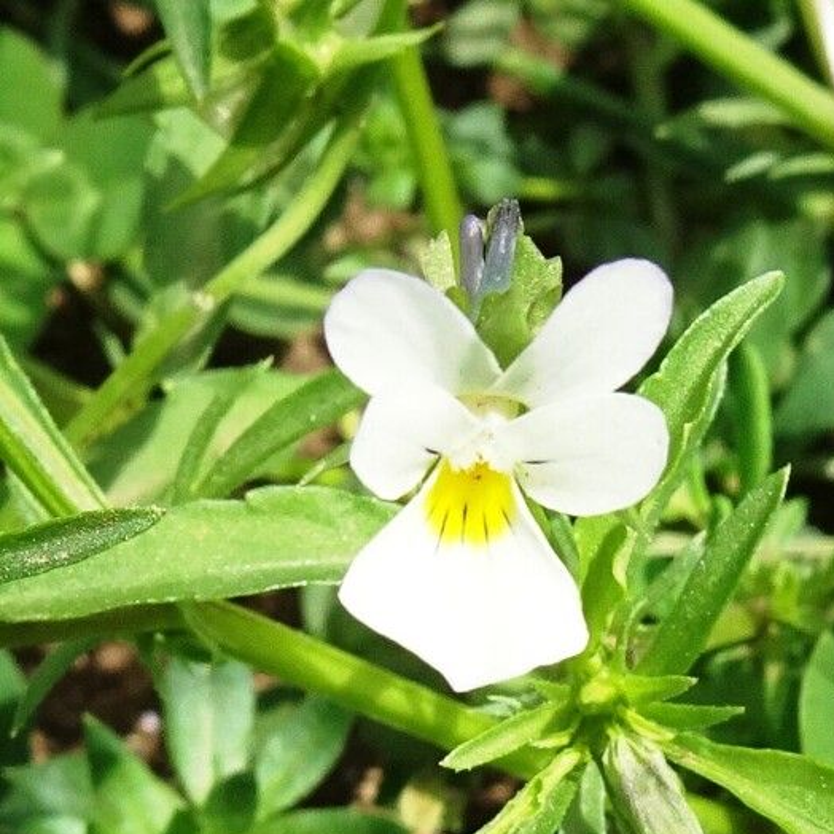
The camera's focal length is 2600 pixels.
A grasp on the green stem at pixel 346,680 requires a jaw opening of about 0.2 centimeters.
